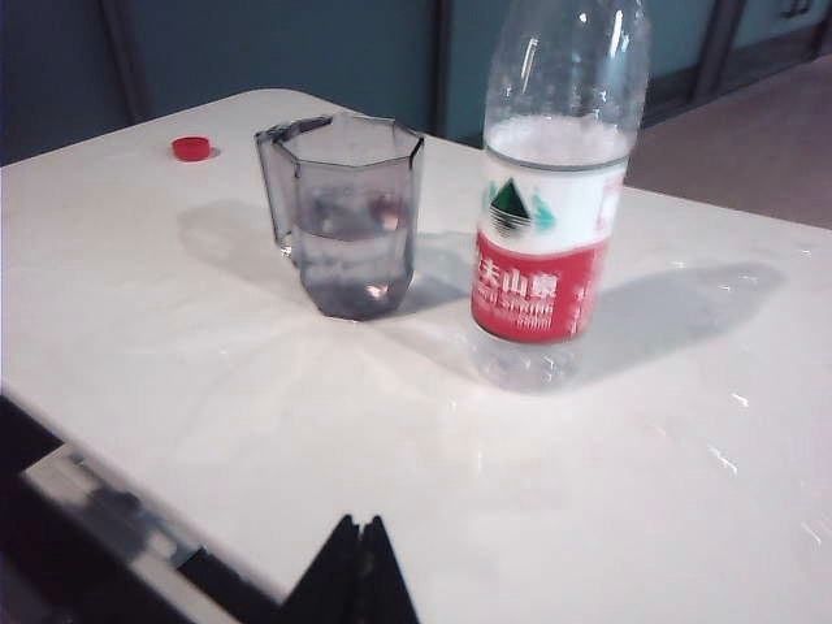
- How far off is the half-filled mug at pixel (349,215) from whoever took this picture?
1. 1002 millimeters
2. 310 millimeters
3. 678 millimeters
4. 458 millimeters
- 2.
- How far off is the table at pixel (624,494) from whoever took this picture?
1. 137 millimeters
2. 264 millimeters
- 2.
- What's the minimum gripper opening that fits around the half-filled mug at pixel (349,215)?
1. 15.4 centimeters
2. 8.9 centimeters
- 2.
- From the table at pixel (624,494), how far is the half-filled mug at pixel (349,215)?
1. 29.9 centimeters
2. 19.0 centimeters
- 2.
